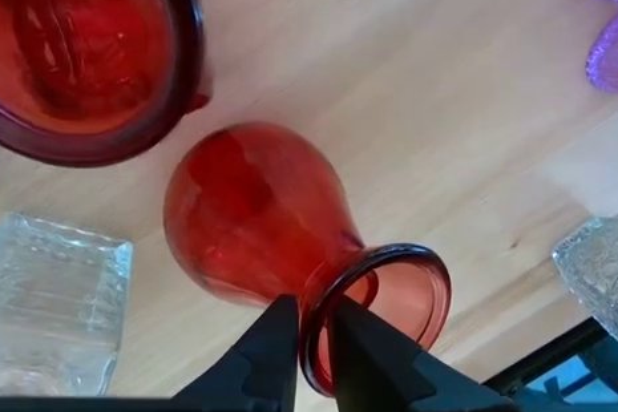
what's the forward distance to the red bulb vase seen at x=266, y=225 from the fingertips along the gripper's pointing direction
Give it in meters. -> The red bulb vase seen at x=266, y=225: 0.025 m.
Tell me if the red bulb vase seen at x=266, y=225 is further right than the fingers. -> nope
